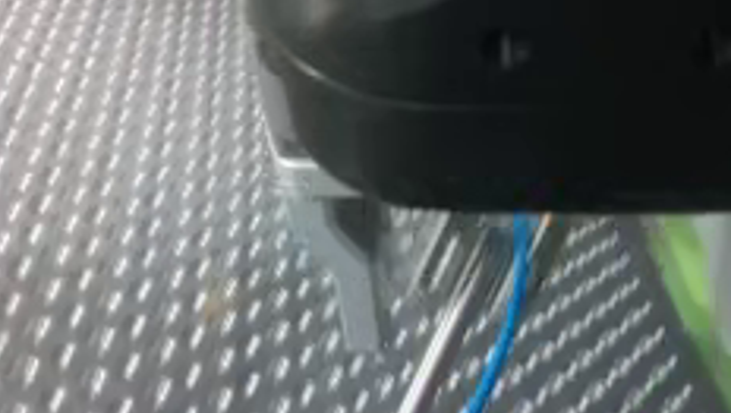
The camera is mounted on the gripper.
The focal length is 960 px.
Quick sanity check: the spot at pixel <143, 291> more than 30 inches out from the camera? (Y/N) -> N
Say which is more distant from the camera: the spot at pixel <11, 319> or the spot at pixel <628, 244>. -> The spot at pixel <628, 244>
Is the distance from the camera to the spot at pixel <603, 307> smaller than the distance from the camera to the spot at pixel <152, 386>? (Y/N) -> N
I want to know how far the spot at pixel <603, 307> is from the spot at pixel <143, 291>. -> Approximately 8.6 inches
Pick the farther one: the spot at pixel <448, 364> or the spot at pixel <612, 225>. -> The spot at pixel <612, 225>
